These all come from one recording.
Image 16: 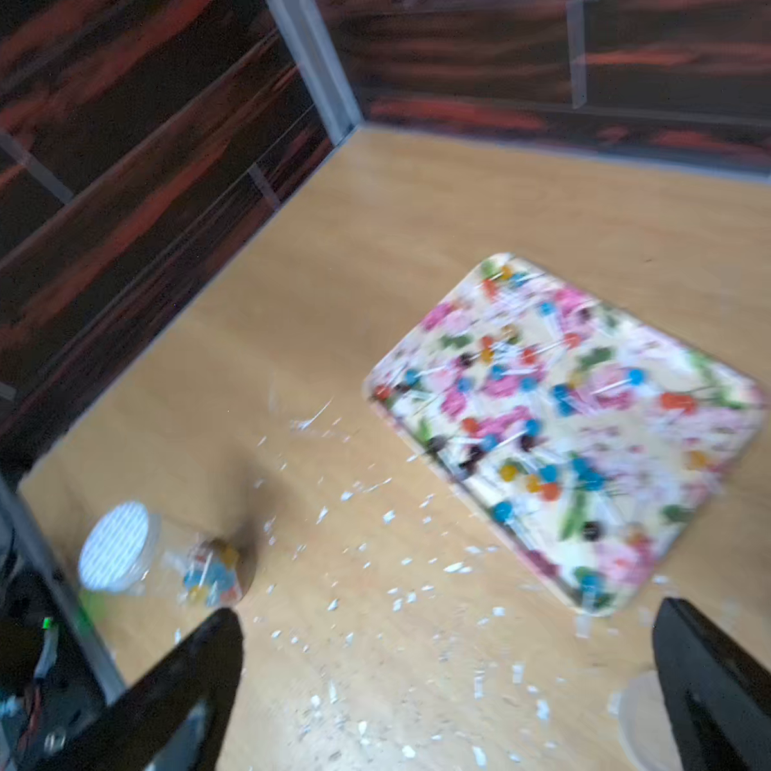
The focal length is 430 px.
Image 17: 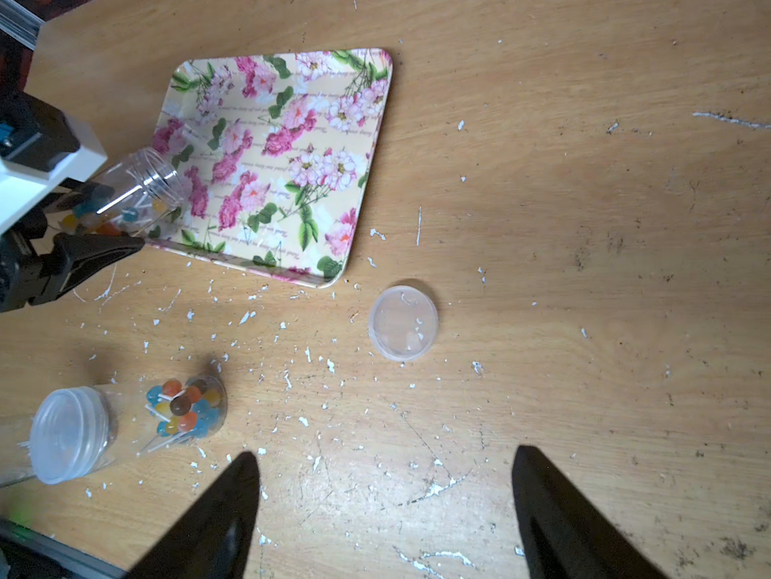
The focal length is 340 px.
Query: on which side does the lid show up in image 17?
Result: left
